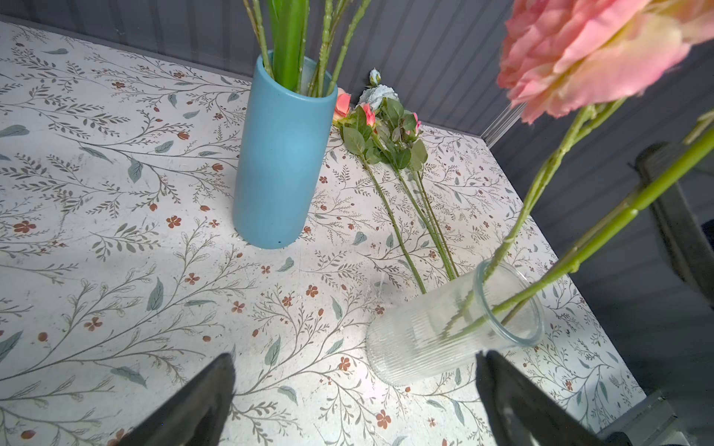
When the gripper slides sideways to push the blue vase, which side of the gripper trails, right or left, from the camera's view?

right

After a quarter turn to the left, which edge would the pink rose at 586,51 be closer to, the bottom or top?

top

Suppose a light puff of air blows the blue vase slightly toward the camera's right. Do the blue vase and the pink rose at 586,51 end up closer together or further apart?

closer together

